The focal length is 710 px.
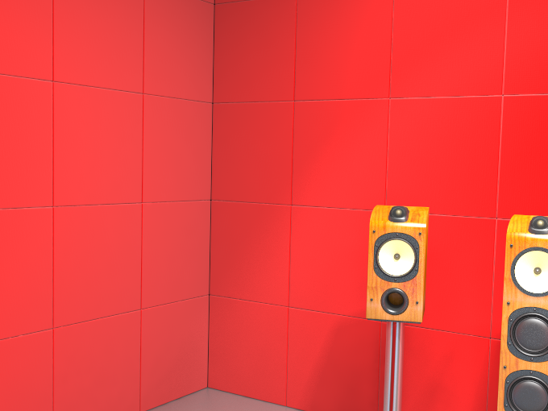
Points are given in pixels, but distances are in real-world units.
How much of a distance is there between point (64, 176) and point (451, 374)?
183 centimetres

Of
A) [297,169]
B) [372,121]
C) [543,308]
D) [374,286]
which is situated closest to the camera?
[543,308]

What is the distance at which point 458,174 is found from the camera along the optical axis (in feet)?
9.78

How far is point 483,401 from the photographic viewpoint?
295cm

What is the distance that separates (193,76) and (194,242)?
0.83 meters

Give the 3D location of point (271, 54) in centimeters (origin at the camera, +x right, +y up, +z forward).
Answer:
(-1, 73, 349)

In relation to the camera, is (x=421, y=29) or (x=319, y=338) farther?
(x=319, y=338)

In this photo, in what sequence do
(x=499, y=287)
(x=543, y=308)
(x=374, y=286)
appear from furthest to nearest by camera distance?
(x=499, y=287) > (x=374, y=286) > (x=543, y=308)

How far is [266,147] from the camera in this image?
353cm

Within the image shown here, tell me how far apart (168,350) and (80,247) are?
79 cm

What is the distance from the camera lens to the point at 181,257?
3.57m

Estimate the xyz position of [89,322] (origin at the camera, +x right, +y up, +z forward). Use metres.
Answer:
(-0.79, -0.51, 3.10)

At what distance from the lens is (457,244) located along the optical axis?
9.83 ft

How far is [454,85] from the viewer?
2980mm

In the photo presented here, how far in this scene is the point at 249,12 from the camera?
11.7 feet

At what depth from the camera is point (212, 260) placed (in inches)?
148

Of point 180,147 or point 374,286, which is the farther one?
point 180,147

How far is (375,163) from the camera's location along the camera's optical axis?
3201mm

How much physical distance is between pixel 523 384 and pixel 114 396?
183 centimetres

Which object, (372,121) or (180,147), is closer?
(372,121)

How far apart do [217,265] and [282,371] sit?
645 mm

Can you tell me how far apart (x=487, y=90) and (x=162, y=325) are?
6.09ft

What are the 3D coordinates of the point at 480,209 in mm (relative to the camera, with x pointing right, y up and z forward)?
(857, -15, 2935)
